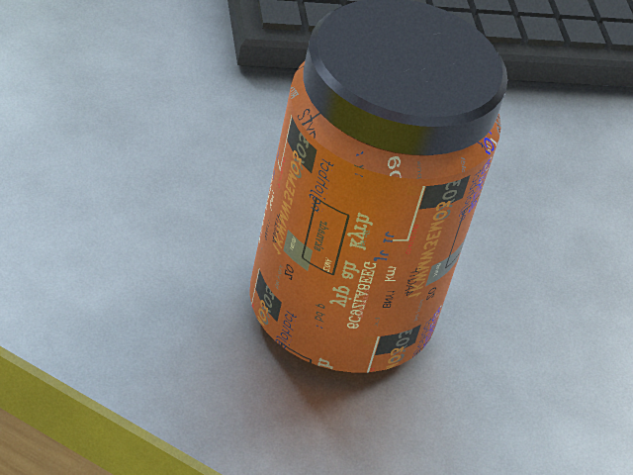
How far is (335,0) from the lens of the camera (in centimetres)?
64.0

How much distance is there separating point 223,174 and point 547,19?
173 millimetres

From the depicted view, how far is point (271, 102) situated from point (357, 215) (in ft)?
0.531

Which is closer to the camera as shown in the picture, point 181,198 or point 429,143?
point 429,143

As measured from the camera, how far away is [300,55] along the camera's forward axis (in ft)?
2.041

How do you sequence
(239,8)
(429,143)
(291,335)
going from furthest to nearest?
(239,8) → (291,335) → (429,143)

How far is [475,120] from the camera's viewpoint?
44.3 cm

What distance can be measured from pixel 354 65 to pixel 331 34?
1.5cm

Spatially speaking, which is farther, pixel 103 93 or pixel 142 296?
pixel 103 93

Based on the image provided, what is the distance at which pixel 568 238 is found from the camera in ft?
1.913

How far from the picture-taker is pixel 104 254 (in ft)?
1.753

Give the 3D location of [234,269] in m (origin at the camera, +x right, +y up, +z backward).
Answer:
(-0.029, -0.011, -0.540)

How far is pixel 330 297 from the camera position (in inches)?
19.08

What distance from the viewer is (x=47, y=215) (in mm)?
543

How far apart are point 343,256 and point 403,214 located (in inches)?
1.03

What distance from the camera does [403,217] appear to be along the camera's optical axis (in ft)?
1.503

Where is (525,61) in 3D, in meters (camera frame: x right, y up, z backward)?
(0.088, 0.074, -0.640)

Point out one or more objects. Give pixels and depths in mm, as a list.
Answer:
- jar (376, 182): 449 mm
